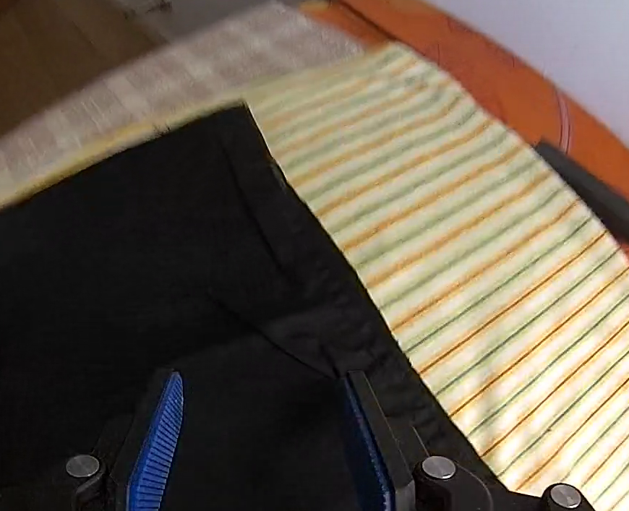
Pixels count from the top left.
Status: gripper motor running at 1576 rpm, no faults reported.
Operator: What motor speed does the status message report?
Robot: The status message reports a motor speed of 1576 rpm.
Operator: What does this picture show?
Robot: A gripper with blue-padded fingers is held over a black cloth lying on a striped fabric, with checked and orange surfaces behind.
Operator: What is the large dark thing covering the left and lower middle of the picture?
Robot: It is a piece of black cloth.
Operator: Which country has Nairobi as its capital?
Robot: Nairobi is the capital of Kenya.
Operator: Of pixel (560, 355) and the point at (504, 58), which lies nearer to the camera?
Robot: Pixel (560, 355)
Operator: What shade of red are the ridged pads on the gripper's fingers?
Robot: They're blue, not red.
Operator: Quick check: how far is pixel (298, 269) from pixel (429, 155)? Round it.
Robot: 6 cm
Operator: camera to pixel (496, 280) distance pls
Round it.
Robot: 13 cm
